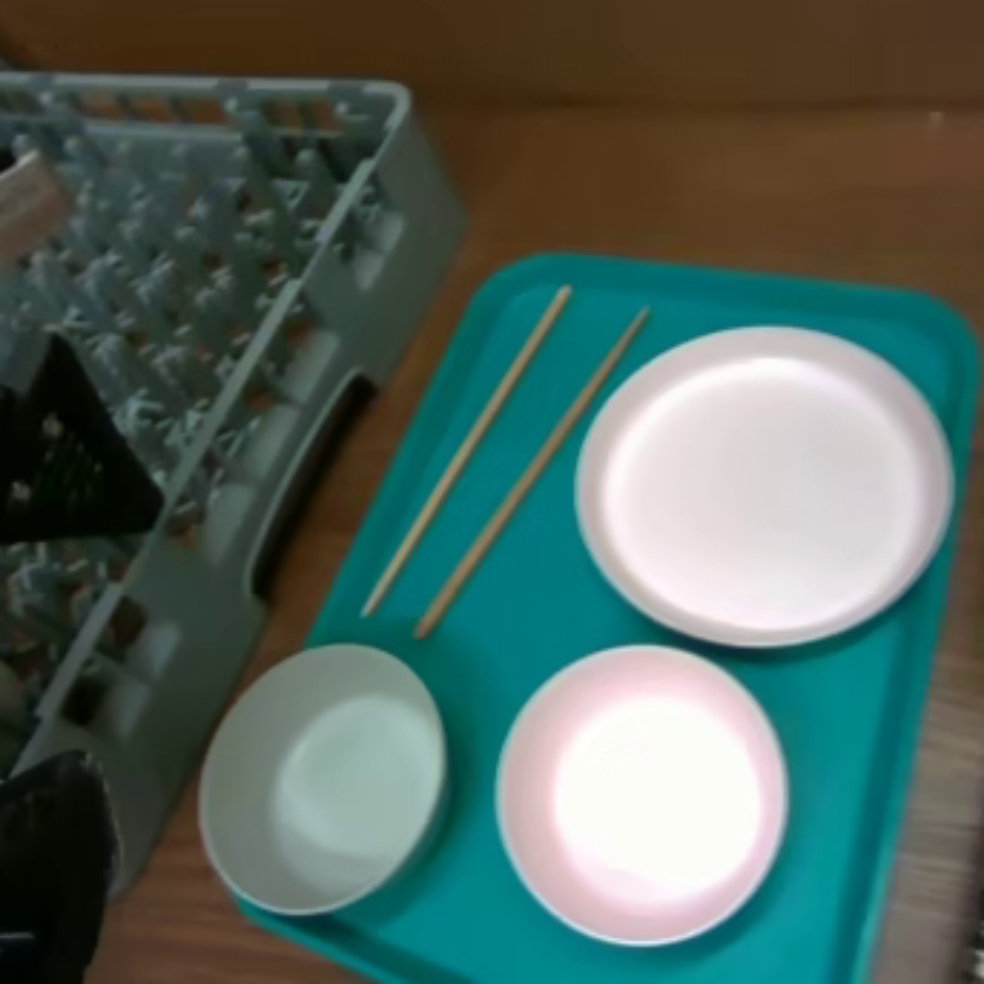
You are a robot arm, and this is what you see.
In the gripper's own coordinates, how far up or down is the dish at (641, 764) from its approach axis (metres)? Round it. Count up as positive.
-0.23

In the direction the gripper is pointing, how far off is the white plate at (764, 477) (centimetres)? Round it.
38

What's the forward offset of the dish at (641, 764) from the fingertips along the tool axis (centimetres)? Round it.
26

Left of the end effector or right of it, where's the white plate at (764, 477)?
right

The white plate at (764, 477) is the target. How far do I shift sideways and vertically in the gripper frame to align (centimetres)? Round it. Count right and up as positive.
+11, -14

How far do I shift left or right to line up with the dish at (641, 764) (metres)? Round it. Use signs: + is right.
+0.04

